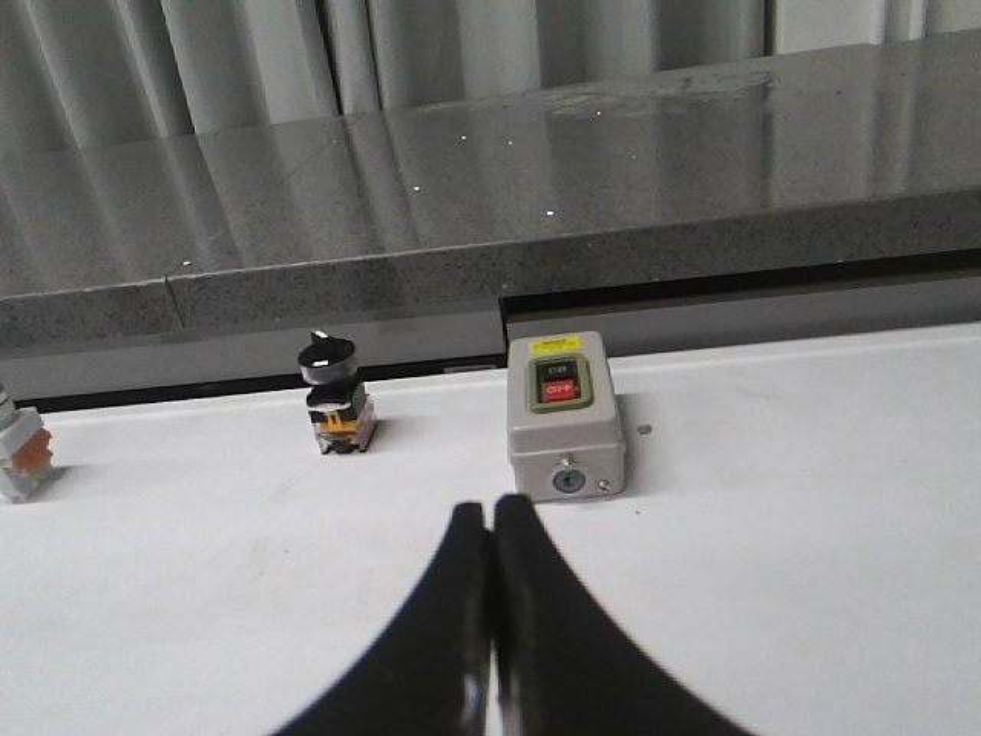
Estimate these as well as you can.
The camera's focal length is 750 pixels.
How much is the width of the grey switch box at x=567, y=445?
approx. 2.2 in
